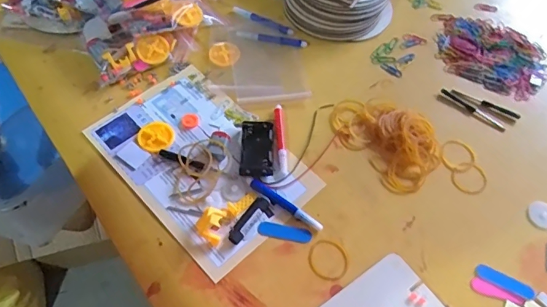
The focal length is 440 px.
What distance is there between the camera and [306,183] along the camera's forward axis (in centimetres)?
42.5

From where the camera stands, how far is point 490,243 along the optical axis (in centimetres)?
39.8

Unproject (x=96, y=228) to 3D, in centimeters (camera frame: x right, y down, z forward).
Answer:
(-34.0, 14.3, 84.6)

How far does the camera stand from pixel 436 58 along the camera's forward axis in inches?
20.47

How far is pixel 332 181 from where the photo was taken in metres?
0.427

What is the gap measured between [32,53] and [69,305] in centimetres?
80.5

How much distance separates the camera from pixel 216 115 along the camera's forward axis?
0.461 meters

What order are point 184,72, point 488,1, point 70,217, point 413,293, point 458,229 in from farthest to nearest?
point 70,217
point 488,1
point 184,72
point 458,229
point 413,293

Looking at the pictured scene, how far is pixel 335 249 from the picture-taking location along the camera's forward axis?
15.36 inches

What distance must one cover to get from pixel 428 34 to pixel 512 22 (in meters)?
0.120

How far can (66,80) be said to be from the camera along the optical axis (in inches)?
18.61

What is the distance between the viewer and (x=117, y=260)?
112.9 cm

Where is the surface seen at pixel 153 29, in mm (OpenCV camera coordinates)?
(-132, -136, 486)

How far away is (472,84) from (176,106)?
0.333 meters

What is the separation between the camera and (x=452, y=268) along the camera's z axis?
385 millimetres

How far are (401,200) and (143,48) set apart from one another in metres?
0.314

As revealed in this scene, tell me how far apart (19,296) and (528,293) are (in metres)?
0.988

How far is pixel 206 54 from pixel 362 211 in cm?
24.9

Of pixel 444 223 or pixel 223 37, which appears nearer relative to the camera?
pixel 444 223

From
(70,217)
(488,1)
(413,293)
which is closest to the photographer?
(413,293)

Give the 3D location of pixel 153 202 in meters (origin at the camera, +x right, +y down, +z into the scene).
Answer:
(-0.109, 0.045, 0.402)

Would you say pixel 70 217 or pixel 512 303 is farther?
pixel 70 217

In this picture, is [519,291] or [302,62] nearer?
[519,291]
